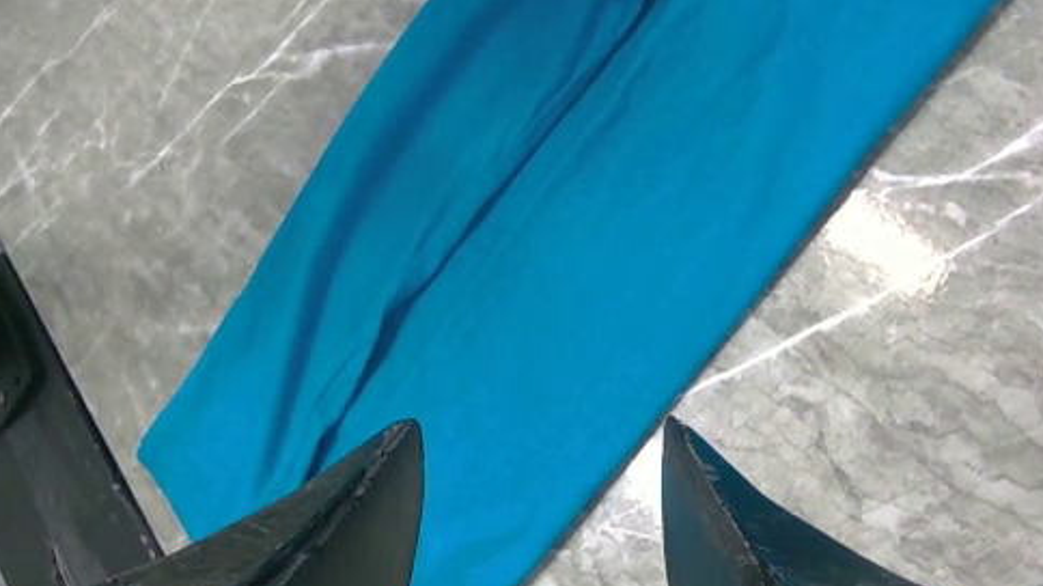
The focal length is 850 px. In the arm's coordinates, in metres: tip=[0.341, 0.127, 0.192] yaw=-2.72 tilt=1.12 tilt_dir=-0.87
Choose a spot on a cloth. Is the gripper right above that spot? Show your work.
Cloth: at (626, 110)
Where the gripper would land: (804, 463)
Gap right in the image ~ -0.065 m
Gap up in the image ~ 0.144 m
Image right, in the arm's axes = (cos(yaw), sin(yaw)) = (cos(-2.72), sin(-2.72)) = (-0.912, -0.409)
Image up, in the arm's axes = (-sin(yaw), cos(yaw)) = (0.409, -0.912)
Move = gap right * image right + gap up * image up = -0.065 * (-0.912, -0.409) + 0.144 * (0.409, -0.912) = (0.118, -0.105) m
Goal = tip + move = (0.341, 0.127) + (0.118, -0.105) = (0.459, 0.022) m
Distance to move = sqrt(0.118**2 + (-0.105)**2) = 0.158 m
Lined up (within 0.02 m)? 0.158 >= 0.02, so no
